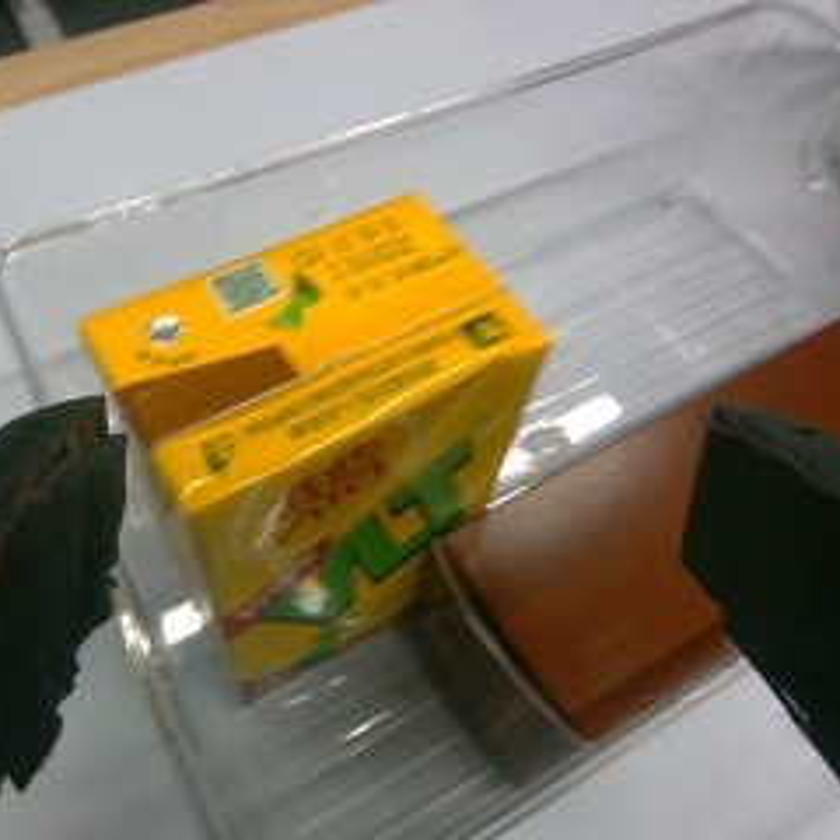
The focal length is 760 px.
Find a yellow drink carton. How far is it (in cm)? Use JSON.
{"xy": [344, 439], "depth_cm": 10.9}
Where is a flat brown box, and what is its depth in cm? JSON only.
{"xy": [645, 498], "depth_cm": 16.0}
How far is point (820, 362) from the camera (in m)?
0.181
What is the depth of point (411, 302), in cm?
12.0
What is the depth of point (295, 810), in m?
0.184
